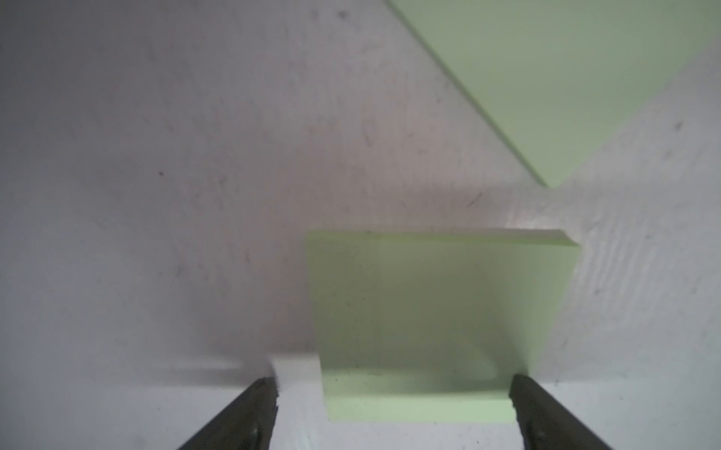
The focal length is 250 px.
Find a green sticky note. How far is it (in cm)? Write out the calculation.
Location: (436, 310)
Edges: (316, 327), (551, 326)
Size in the image = √((551 - 316)² + (327 - 326)²) = 235 px
Real size ≈ 7.7 cm
Distance = focal length × real size / size in the image = 250 × 7.7 / 235 = 8.2 cm
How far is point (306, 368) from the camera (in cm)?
10.0
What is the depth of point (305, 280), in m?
0.082
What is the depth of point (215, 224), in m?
0.073
